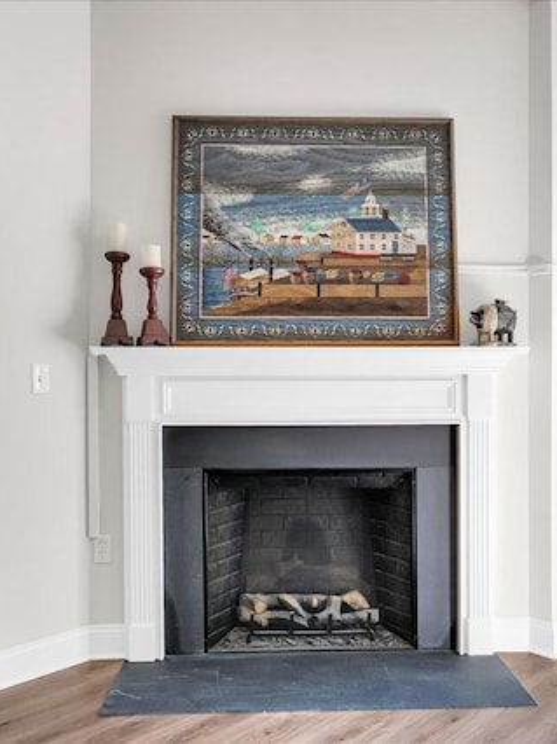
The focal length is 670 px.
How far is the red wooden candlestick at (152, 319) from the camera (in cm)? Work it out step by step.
Edges: (153, 266), (153, 346)
Actual span ≈ 31.5 cm
Span in the image = 346 - 266 = 80 px
Depth = focal length × actual span / span in the image = 670 × 31.5 / 80 = 263.8 cm
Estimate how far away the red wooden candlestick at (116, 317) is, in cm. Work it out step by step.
Edges: (117, 250), (116, 345)
Actual span ≈ 37.8 cm
Span in the image = √((117 - 116)² + (345 - 250)²) = 95 px
Depth = focal length × actual span / span in the image = 670 × 37.8 / 95 = 266.6 cm
